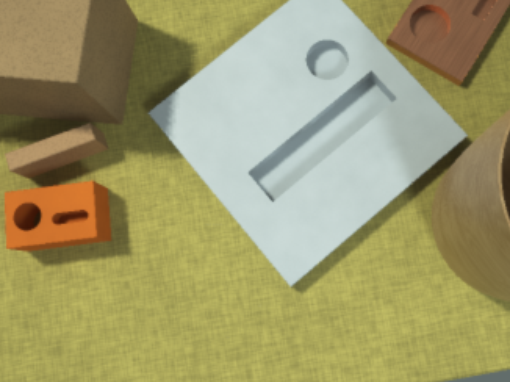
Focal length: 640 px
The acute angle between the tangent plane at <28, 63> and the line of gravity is 90 degrees.
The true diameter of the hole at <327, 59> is 3 centimeters.
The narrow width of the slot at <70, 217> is 1 centimeter.
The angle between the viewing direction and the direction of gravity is 9 degrees.
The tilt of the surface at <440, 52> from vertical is 90 degrees.
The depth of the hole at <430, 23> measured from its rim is 1 centimeter.
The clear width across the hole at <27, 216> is 2 centimeters.
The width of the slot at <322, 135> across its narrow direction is 3 centimeters.
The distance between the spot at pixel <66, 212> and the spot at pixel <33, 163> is 5 centimeters.
